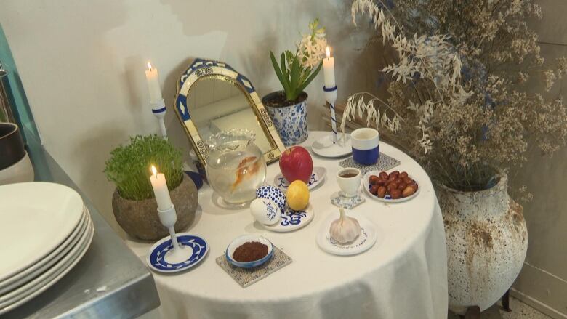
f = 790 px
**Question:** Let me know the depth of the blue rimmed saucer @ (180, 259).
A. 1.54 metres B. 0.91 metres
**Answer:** A

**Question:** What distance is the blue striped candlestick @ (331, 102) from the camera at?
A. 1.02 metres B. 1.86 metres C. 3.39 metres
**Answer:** B

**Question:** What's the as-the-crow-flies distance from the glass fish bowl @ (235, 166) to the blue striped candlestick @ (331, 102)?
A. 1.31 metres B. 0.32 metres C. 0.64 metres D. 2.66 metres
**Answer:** B

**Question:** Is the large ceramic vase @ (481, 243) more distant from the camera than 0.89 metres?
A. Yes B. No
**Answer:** A

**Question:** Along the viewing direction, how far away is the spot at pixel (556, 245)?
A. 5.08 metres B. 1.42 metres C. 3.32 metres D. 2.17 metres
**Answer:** D

